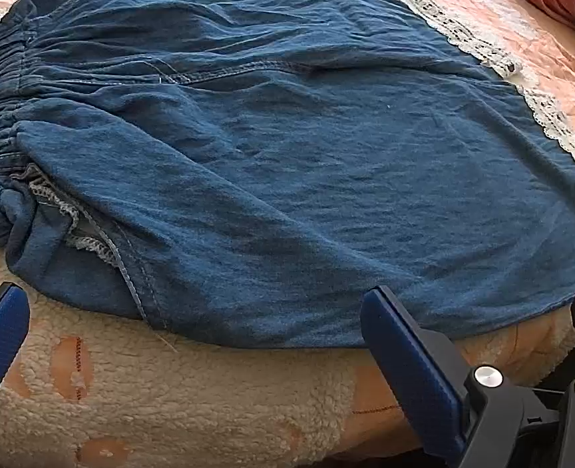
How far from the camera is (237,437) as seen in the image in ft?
0.559

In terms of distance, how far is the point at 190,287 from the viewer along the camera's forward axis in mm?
152

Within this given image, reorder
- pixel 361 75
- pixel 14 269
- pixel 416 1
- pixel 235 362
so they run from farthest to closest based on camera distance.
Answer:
pixel 416 1
pixel 361 75
pixel 235 362
pixel 14 269

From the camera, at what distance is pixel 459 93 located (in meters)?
0.305

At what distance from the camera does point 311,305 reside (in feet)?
0.564

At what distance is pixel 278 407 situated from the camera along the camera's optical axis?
17.6 cm

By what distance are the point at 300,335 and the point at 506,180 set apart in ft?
0.642

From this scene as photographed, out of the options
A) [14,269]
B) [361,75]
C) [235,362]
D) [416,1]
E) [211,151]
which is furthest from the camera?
[416,1]

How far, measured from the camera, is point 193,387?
164 millimetres

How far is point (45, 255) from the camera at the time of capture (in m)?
0.141

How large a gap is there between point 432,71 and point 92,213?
0.296 metres

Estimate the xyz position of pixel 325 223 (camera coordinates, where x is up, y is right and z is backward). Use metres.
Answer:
(0.005, 0.019, -0.206)

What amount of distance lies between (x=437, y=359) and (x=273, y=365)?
0.339ft

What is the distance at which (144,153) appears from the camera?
0.174 meters

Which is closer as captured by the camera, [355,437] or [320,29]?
[355,437]

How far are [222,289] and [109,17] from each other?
0.211 m

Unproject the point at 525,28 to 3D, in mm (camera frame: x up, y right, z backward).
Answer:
(299, 405, -518)

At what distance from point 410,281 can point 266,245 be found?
0.077 m

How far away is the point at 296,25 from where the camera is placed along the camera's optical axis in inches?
12.46

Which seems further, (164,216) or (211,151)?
(211,151)

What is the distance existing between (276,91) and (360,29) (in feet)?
0.522

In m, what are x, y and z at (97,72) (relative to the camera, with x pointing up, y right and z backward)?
(0.099, -0.116, -0.219)

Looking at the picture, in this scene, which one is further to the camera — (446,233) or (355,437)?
(446,233)
